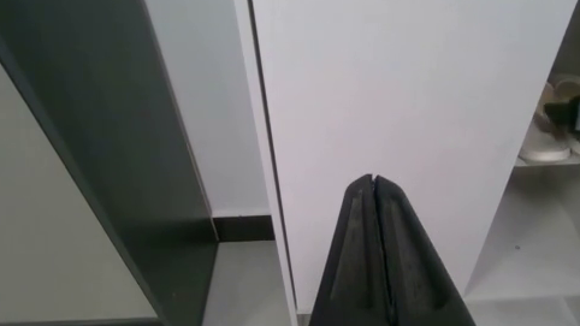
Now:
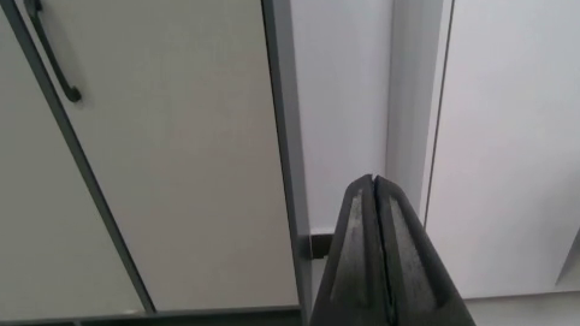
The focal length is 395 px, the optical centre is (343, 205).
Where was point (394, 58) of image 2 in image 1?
hidden
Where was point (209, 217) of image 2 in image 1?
[0, 230]
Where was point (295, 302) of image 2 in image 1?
[150, 313]
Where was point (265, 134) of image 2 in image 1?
[26, 132]
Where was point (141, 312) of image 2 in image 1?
out of view
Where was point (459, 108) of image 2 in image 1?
[293, 98]
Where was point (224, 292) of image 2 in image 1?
[60, 306]
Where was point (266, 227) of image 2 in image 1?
[81, 240]
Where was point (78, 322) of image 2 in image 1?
out of view
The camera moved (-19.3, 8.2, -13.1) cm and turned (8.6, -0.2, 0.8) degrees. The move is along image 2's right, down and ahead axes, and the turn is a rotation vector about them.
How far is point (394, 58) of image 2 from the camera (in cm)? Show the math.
In image 1: hidden, so can't triangulate
Depth by eye ≈ 69.7 cm
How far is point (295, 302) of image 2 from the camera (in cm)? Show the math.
In image 1: (150, 313)
Lens distortion: small
With the camera's turn undone = (150, 313) rotated by (-8.6, 0.2, -0.8) degrees = (143, 383)
Parallax in x = 143 − 295 = -152 px
Pixels from centre = 143 − 343 = -200 px
Depth = (focal length × move right − pixels from centre × move ahead) / parallax = (395 × (-19.3) − (-200) × (-13.1)) / (-152) = (-7623.5 − 2620) / (-152) = -10243.5 / (-152) = 67.4 cm
